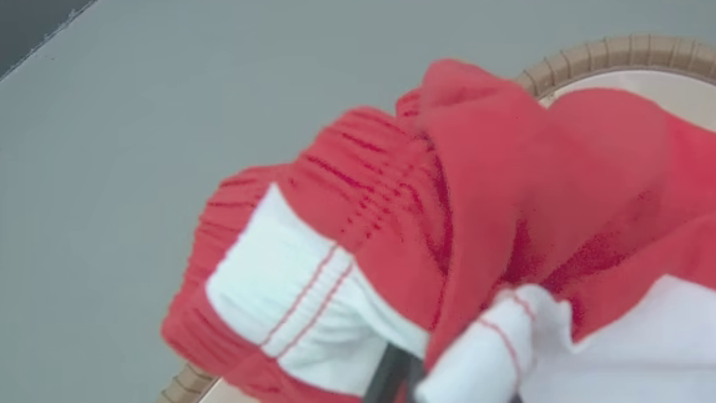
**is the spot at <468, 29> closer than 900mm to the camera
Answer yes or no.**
yes

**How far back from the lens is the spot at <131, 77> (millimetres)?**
494mm

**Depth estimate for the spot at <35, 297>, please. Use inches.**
17.7in

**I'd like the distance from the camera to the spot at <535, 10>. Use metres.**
0.434m

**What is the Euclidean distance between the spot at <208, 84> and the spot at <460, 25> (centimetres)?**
18.5cm

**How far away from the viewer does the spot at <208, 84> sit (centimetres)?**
47.5cm

